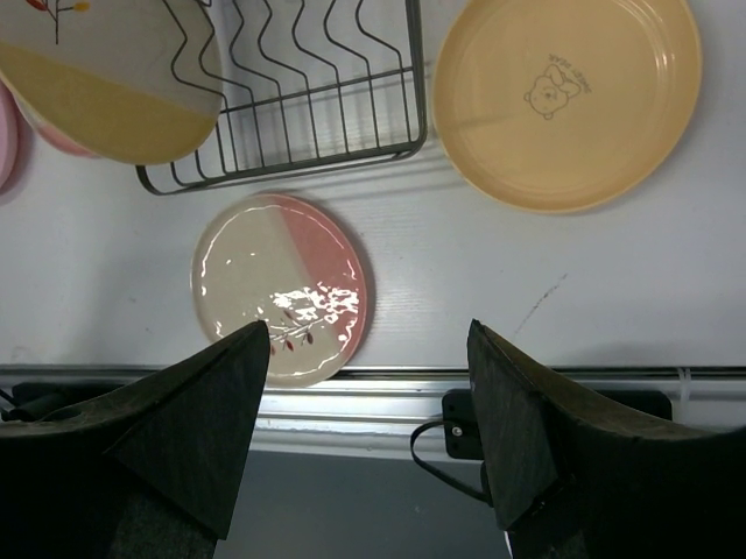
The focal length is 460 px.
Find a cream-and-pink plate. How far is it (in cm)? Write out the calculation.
Location: (275, 262)
Edge pixels: (206, 230), (358, 345)
Size in the image = sqrt((358 - 206)^2 + (345 - 230)^2) = 191 px
Physical size ≈ 21.0 cm
Depth = focal length * physical size / size in the image = 460 * 21.0 / 191 = 50.6 cm
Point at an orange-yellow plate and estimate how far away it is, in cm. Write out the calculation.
Location: (565, 98)
Edge pixels: (434, 106), (694, 106)
Size in the image = 694 - 434 = 260 px
Physical size ≈ 19.8 cm
Depth = focal length * physical size / size in the image = 460 * 19.8 / 260 = 35.0 cm
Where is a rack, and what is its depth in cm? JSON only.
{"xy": [322, 93], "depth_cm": 44.0}
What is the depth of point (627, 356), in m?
0.404
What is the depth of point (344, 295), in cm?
46.7
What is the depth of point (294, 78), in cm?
44.5
